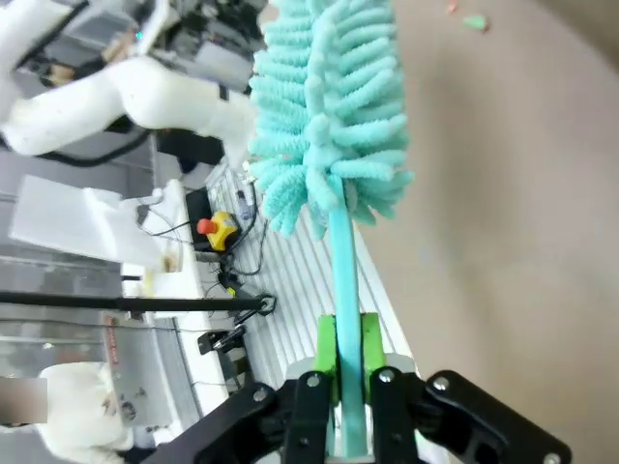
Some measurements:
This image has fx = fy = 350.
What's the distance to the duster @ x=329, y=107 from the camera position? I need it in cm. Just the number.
13.8
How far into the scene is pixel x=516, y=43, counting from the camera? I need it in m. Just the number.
0.318
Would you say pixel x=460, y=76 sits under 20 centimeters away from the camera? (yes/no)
No.
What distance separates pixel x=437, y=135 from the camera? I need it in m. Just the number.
0.399
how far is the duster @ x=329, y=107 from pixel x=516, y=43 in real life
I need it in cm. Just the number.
35.3
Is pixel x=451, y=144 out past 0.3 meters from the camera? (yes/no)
Yes.
